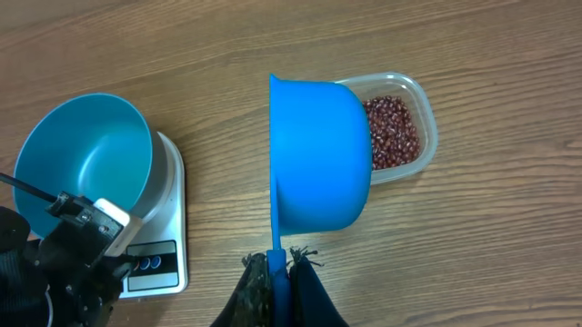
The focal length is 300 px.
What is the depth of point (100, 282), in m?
0.264
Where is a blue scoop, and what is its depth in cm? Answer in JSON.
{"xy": [320, 130], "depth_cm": 10.1}
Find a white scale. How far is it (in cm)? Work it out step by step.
Pixel: (158, 245)
Edges: (153, 294), (174, 143)
Size in pixels = sqrt((174 - 153)^2 + (294 - 143)^2) = 152 px
Physical size: about 19.1 cm
Depth = focal length * physical size / size in pixels = 300 * 19.1 / 152 = 37.7 cm
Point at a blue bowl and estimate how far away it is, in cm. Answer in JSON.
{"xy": [89, 155], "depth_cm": 38.5}
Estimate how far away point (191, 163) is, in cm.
40.8
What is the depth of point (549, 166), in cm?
34.0
